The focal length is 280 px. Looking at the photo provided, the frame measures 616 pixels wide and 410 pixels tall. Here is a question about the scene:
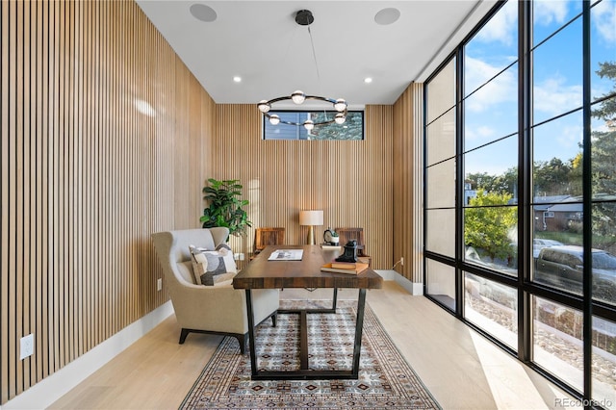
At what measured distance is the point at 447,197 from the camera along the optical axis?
3504mm

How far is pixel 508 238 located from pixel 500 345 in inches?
37.0

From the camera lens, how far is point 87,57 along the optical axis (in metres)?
2.04

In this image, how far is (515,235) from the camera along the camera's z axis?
2320 millimetres

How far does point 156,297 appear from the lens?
114 inches

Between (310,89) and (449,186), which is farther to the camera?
(310,89)

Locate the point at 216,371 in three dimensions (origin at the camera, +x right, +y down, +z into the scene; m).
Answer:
(-0.68, 1.23, 2.05)

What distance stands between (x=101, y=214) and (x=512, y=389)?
3.21 metres

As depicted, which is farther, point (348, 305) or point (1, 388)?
point (348, 305)

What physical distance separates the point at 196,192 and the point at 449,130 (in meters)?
3.56

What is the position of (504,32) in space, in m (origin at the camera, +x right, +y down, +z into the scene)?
(1.76, -1.55, 2.49)

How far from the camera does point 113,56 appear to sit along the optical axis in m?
2.31

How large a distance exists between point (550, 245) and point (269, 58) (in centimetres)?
342

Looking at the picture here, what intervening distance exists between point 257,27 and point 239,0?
379 mm

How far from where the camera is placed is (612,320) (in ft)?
5.14

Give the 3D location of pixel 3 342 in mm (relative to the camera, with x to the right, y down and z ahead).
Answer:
(-1570, 707, 1435)

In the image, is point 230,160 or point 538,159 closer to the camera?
point 538,159

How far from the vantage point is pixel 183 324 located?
8.02 feet

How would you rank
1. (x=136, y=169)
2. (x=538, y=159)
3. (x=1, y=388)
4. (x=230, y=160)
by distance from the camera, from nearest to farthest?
(x=1, y=388) < (x=538, y=159) < (x=136, y=169) < (x=230, y=160)

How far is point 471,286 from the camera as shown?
9.71 feet

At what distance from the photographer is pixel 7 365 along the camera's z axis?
1.45 metres

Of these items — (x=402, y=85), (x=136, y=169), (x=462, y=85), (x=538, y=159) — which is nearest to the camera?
(x=538, y=159)

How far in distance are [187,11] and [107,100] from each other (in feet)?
3.89
